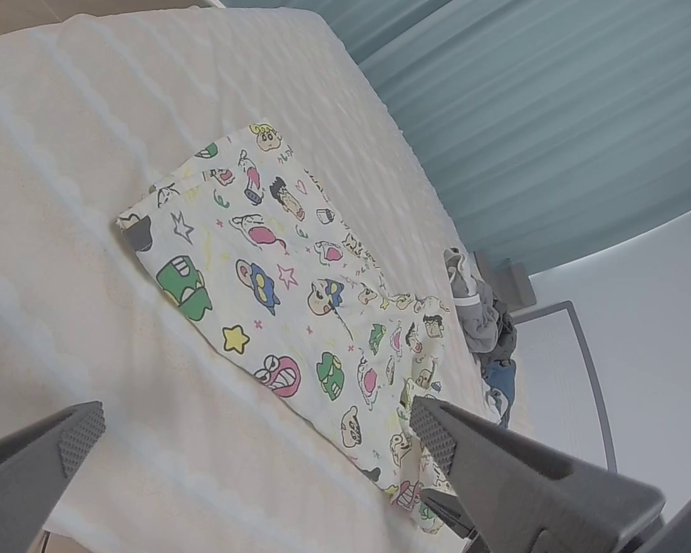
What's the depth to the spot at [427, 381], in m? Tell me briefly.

Close to 0.529 m.

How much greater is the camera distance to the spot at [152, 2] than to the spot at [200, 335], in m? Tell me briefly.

My estimate is 0.625 m.

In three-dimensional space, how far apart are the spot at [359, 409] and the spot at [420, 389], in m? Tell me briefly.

The distance is about 0.194 m.

